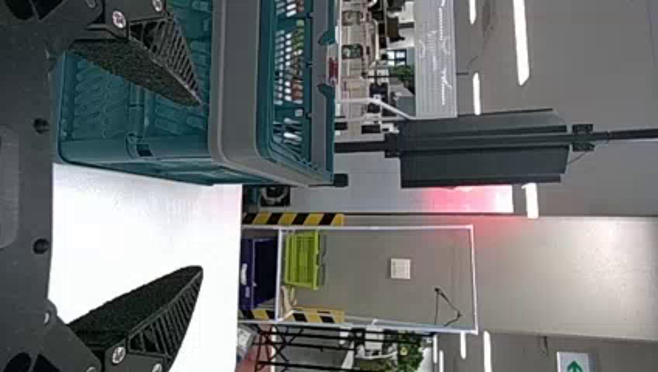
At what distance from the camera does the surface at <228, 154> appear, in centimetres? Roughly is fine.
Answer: Maybe 31 centimetres.
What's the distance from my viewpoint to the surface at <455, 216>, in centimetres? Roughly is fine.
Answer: It's about 216 centimetres away.
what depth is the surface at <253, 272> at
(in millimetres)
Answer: Roughly 1829 millimetres.
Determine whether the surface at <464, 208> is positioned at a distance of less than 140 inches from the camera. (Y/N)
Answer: Y
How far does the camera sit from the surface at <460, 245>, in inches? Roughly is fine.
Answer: About 83 inches.
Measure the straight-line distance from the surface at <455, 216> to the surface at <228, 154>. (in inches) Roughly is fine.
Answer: Roughly 81 inches.
